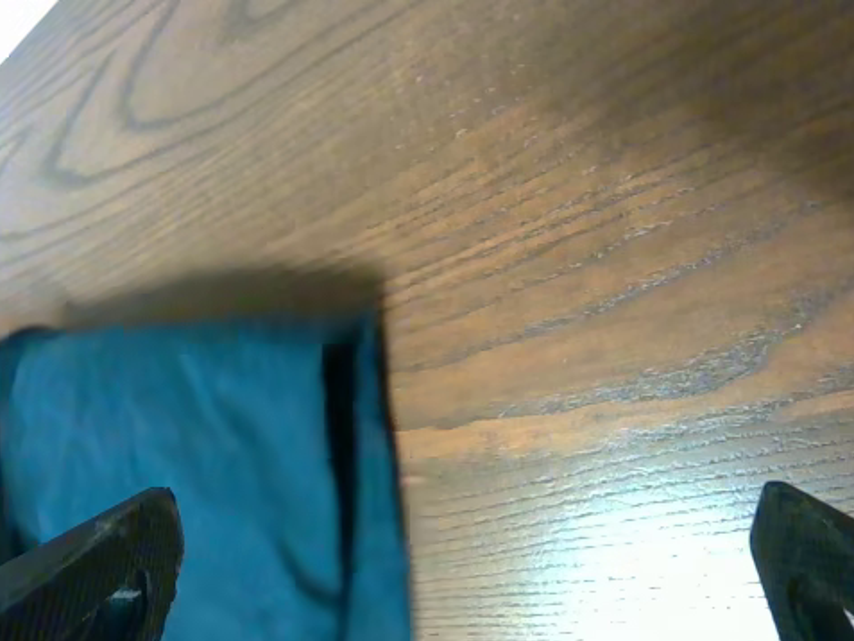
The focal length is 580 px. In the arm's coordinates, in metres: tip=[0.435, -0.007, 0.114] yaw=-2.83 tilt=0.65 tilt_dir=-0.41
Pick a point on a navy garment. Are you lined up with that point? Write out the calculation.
Navy garment: at (226, 410)
Where the gripper would land if it went straight down: (639, 416)
Error right in the image ≈ -0.195 m
Error up in the image ≈ -0.015 m
Image right, in the arm's axes = (cos(yaw), sin(yaw)) = (cos(-2.83), sin(-2.83)) = (-0.952, -0.307)
Image up, in the arm's axes = (-sin(yaw), cos(yaw)) = (0.307, -0.952)
Move = error right · image right + error up · image up = -0.195 · (-0.952, -0.307) + (-0.015) · (0.307, -0.952) = (0.181, 0.074) m
Target = tip + move = (0.435, -0.007) + (0.181, 0.074) = (0.616, 0.067) m
Distance to move = √(0.181² + 0.074²) = 0.196 m
Lined up (within 0.02 m)? 0.196 ≥ 0.02, so no
